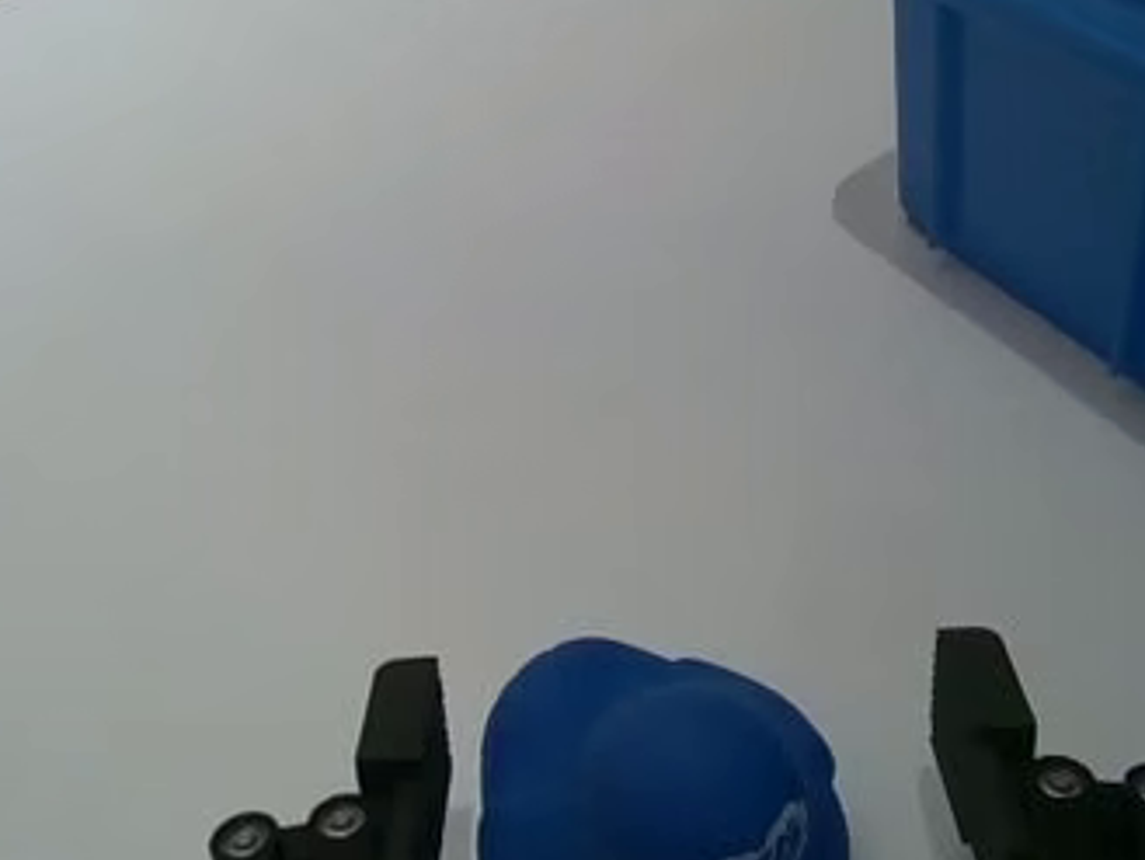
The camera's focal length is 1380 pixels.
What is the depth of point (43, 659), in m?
0.225
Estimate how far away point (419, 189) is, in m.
0.313
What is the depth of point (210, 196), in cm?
32.1
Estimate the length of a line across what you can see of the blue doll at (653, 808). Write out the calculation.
Real size ~ 4.5 cm
Edges: (477, 829), (837, 788)
Size in pixels = sqrt((837 - 477)**2 + (829 - 788)**2) = 362 px
